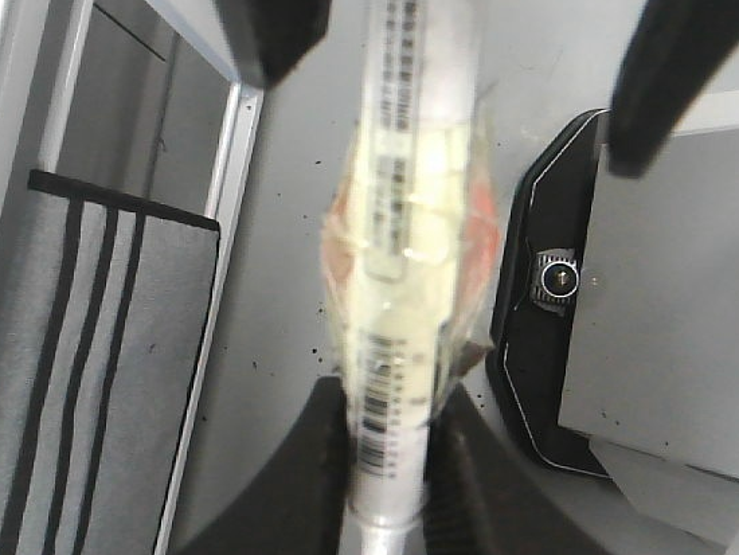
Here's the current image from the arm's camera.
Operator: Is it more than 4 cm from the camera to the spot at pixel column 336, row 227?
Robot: yes
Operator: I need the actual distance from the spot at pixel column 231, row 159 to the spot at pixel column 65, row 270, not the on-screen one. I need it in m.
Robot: 0.284 m
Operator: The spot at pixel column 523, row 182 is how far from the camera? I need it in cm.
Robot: 99.7 cm
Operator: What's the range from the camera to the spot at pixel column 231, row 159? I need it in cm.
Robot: 65.8 cm
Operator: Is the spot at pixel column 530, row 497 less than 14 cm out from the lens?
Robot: yes
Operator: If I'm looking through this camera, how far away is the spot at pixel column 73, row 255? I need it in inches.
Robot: 15.9 in
